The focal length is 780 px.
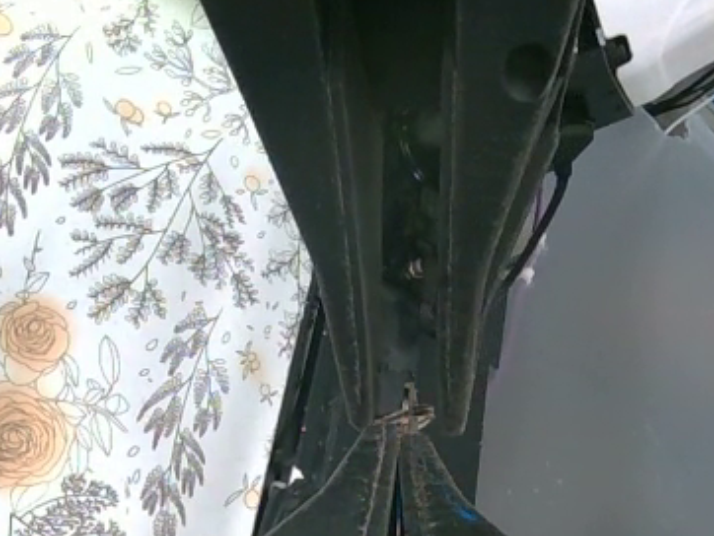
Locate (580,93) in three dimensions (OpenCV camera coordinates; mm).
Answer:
(110, -85, 384)

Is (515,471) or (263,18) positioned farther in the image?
(515,471)

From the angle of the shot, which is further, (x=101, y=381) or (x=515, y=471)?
(x=515, y=471)

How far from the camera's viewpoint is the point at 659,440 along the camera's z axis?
0.563m

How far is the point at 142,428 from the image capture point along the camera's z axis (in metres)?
0.324

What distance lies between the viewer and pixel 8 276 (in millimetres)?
315

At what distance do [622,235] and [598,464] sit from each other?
0.672 ft

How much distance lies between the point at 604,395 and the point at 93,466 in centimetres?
36.3

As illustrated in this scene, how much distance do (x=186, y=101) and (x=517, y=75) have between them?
0.990 ft

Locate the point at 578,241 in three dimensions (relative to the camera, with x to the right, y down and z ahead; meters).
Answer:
(0.168, -0.020, 0.580)

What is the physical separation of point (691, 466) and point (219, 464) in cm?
40.6

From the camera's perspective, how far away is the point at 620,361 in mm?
563

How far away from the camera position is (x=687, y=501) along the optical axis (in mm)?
559

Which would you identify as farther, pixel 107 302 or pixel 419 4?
pixel 107 302

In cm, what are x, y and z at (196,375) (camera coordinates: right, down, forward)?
(-7.2, 4.8, 34.8)

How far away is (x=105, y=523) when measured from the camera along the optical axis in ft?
0.987

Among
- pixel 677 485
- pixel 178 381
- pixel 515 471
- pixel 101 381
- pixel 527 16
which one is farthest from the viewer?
pixel 677 485

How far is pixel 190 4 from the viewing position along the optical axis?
1.389ft

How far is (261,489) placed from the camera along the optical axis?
13.64 inches

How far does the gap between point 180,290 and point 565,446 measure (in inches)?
10.79

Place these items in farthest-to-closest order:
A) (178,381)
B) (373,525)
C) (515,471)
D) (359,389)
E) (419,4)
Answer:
(515,471) > (178,381) > (359,389) > (419,4) > (373,525)

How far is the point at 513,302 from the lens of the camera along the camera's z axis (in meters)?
0.508

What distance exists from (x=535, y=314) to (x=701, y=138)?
15.40 inches
